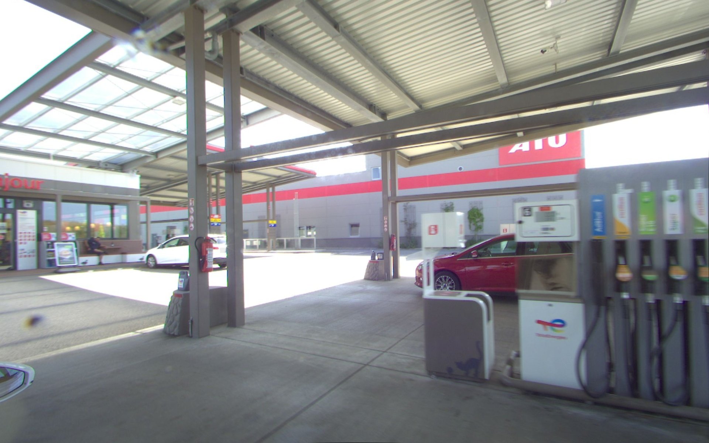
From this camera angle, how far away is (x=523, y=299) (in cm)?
811

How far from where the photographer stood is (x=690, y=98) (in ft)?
10.5

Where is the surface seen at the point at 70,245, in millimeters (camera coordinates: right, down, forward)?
(-11540, 674, 14703)

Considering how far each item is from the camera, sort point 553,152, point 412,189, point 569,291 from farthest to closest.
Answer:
point 412,189 > point 553,152 > point 569,291

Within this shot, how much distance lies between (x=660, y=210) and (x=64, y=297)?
11.3 metres

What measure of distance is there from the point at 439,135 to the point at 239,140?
340cm

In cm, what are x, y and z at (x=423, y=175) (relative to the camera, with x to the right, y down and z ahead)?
(597, -443, 3150)

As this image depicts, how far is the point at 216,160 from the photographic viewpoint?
510cm

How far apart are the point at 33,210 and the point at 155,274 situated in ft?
20.8

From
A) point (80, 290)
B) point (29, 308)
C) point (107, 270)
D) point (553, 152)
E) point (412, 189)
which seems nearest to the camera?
point (29, 308)

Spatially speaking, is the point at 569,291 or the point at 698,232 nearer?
the point at 698,232

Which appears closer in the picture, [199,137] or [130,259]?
[199,137]

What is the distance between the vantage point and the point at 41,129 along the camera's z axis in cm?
1547

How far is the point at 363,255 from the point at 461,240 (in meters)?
20.8

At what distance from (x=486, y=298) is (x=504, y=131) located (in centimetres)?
532

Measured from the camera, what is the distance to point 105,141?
58.2 feet

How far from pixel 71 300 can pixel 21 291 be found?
266cm

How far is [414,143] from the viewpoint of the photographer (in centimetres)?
445

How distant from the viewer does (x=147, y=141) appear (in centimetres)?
1563

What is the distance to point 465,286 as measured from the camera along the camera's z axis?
7.90 meters

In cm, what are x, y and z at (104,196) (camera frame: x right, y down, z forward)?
(-1105, -135, 1602)

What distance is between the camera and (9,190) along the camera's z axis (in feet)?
47.4

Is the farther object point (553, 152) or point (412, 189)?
point (412, 189)
